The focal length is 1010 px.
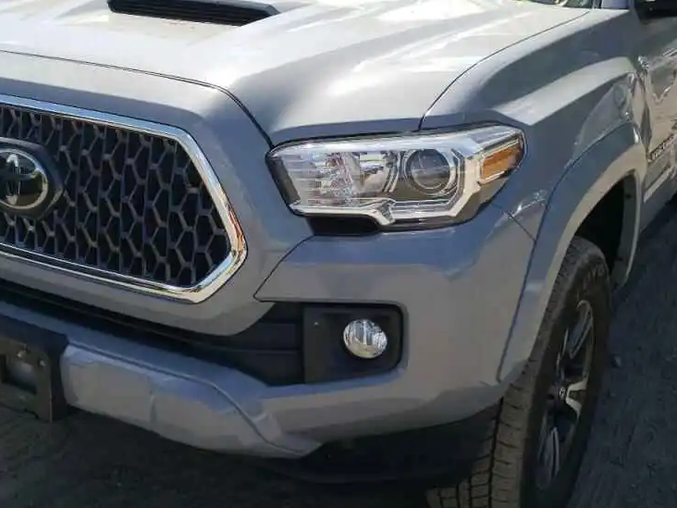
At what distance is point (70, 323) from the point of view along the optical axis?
2.45 metres

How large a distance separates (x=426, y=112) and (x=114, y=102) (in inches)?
27.6

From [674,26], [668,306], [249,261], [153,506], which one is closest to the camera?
[249,261]

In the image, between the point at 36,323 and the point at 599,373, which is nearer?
the point at 36,323

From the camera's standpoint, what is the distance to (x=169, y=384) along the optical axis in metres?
2.23

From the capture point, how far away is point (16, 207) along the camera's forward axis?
2.41 meters

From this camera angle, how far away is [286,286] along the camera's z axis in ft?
7.13

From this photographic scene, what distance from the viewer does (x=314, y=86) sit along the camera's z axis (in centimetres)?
231

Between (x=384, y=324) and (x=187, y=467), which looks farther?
(x=187, y=467)

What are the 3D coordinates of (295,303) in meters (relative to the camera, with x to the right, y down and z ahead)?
(-0.09, 0.11, 2.20)

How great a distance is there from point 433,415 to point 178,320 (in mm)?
611

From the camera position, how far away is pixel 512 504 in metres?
2.68

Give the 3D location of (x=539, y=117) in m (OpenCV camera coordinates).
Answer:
(0.49, -0.33, 2.46)

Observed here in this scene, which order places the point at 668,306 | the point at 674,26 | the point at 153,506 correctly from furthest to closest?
1. the point at 668,306
2. the point at 674,26
3. the point at 153,506

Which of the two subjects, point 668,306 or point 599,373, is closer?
point 599,373

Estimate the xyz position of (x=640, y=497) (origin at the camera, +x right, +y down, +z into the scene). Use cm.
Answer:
(95, 76, 324)

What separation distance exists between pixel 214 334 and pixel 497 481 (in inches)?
34.6

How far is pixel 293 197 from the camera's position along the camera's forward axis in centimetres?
218

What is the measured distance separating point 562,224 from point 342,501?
1217mm

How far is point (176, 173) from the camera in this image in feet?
7.23

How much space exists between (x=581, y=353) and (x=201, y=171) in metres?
1.42

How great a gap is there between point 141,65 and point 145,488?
145 cm

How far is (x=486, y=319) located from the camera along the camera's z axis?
7.36 ft
